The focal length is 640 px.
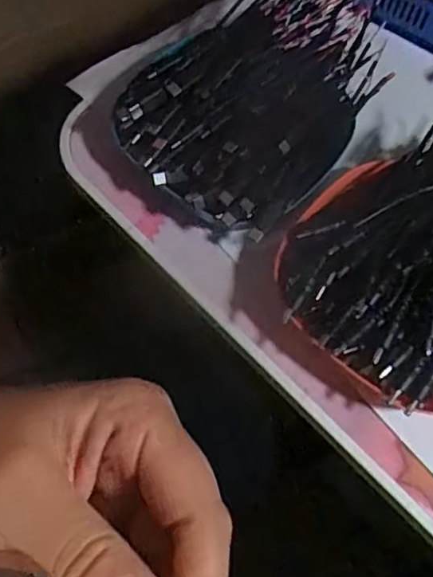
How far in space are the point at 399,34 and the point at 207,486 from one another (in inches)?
14.51

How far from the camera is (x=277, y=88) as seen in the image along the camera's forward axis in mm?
392

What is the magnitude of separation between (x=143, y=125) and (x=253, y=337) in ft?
0.464

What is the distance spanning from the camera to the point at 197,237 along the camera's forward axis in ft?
1.300

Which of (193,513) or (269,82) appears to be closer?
(193,513)

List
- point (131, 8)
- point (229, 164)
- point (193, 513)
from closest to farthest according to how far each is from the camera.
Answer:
point (193, 513)
point (229, 164)
point (131, 8)

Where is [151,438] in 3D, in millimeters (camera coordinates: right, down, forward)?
(-20, 45, 196)

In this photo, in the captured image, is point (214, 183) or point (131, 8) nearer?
point (214, 183)

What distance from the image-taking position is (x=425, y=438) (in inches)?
13.96

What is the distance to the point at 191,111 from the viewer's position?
369mm

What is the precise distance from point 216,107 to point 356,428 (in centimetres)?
19.9

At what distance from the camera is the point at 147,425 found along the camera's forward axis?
198 mm

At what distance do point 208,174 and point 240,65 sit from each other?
7.4 centimetres

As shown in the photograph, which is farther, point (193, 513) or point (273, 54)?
point (273, 54)

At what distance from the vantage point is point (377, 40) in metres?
0.422

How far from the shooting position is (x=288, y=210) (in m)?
0.377

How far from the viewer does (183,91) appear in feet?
1.210

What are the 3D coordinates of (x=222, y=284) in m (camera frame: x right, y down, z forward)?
(0.004, -0.003, 0.386)

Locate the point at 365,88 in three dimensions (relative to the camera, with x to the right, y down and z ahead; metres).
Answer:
(0.097, -0.131, 0.411)

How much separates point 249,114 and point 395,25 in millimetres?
141

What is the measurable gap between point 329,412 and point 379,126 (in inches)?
8.15

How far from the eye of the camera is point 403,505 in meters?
0.346

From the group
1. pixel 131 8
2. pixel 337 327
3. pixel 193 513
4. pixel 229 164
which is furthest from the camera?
pixel 131 8
